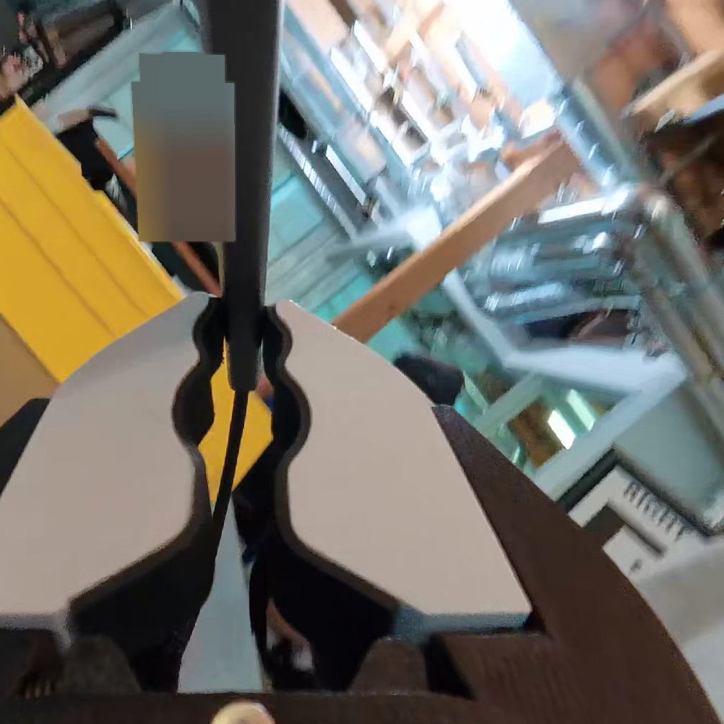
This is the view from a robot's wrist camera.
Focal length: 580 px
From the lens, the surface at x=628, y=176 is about 2.9 m away.
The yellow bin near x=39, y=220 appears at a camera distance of 0.3 m.
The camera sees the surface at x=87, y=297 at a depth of 0.4 m.
